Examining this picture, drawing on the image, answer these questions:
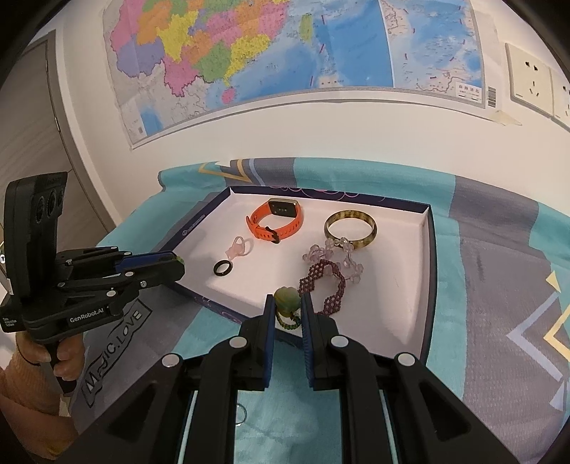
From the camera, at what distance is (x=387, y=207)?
240 millimetres

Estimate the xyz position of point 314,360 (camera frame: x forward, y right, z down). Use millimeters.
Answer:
(69, 10, 40)

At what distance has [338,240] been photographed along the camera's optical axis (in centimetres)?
22.0

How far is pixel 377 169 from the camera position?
0.282m

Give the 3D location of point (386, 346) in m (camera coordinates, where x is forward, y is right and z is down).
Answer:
(0.145, 0.078, 0.078)

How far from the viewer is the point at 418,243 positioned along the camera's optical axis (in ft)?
0.697

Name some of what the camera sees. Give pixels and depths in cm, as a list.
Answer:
- green bead charm (285, 300): 11.8 cm

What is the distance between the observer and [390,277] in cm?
19.1

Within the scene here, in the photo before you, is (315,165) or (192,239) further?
(315,165)

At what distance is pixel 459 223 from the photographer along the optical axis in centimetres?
21.0

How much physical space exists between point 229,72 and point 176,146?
0.853 feet

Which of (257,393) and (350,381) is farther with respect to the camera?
(257,393)

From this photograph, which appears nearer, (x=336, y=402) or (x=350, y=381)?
(x=350, y=381)

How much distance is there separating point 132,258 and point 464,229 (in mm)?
361

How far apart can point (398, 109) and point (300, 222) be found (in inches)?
8.22

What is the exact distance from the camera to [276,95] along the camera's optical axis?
28.5cm

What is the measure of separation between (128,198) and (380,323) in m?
1.136

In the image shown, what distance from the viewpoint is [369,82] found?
0.215m
